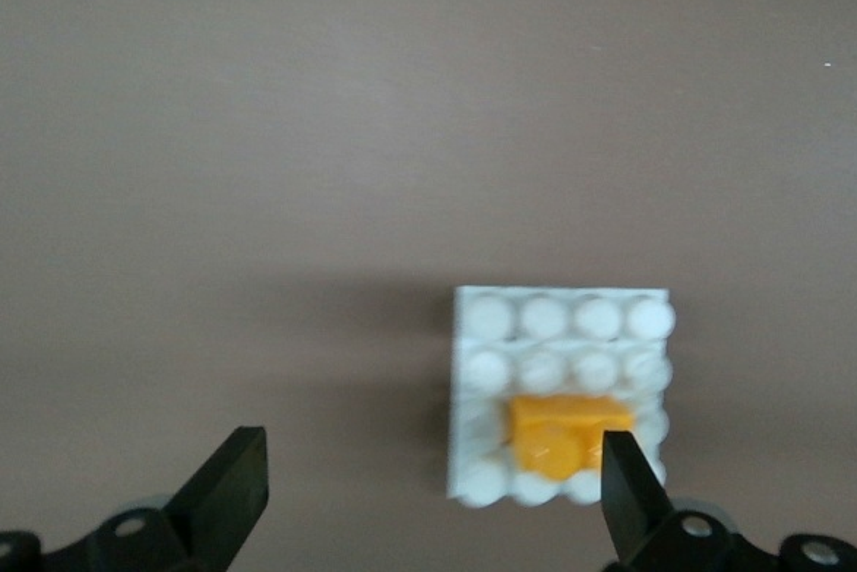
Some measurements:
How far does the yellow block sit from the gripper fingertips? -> I'd put it at 15.3 cm.
